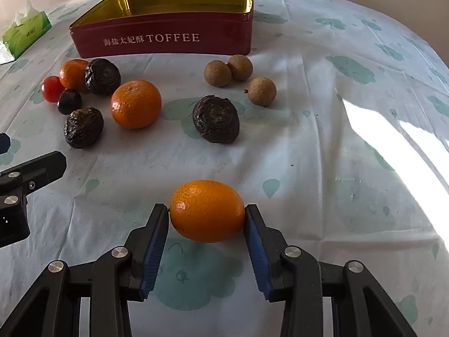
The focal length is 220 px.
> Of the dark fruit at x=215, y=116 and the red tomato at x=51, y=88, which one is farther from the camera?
the red tomato
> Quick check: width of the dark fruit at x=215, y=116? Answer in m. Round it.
about 0.03 m
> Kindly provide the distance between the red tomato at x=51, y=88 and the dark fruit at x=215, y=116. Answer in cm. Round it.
about 18 cm
